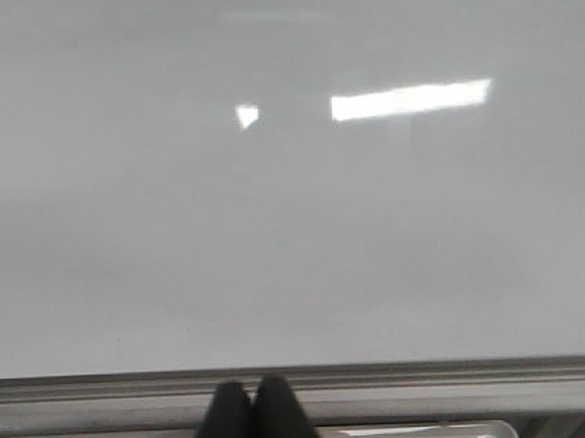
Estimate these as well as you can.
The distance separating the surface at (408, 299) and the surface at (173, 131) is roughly 87 mm.
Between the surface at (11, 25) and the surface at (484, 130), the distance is 137 mm.
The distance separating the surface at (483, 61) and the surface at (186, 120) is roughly 85 mm.
